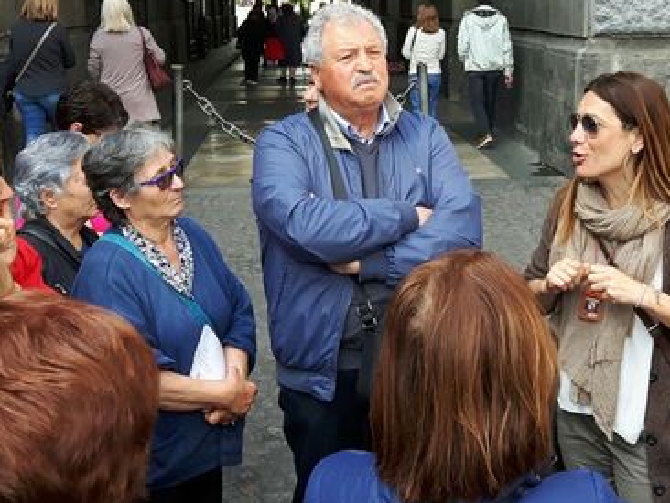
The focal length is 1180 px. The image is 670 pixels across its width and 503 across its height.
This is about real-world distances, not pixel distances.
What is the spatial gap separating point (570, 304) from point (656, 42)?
589cm

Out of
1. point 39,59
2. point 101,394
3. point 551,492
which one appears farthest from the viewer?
point 39,59

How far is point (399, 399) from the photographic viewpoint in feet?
6.48

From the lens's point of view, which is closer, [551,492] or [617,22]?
[551,492]

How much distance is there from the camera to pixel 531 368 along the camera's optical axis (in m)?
1.96

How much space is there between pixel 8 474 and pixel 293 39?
2140 cm

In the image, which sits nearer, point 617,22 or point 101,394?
point 101,394

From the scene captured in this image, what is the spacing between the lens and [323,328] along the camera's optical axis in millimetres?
3029

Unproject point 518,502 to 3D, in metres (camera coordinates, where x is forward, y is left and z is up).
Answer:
(1.90, -0.30, -0.40)

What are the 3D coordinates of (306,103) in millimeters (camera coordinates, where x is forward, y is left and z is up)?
(3249, 78, 410)

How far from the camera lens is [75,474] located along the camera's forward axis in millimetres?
1541

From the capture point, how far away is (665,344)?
9.29 ft

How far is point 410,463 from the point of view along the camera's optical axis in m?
1.94

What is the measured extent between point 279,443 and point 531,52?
659cm

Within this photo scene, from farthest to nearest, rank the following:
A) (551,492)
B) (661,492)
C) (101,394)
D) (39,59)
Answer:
(39,59)
(661,492)
(551,492)
(101,394)

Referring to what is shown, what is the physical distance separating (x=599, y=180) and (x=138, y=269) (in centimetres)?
116

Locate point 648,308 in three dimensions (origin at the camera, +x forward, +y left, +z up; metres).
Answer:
(2.70, -0.73, -0.13)

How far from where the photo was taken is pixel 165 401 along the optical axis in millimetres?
2872

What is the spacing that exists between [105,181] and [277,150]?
443 millimetres

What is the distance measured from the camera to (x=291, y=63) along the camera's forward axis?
23.8 meters

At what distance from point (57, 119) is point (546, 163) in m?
6.06

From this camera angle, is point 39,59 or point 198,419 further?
point 39,59

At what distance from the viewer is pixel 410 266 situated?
2960 millimetres
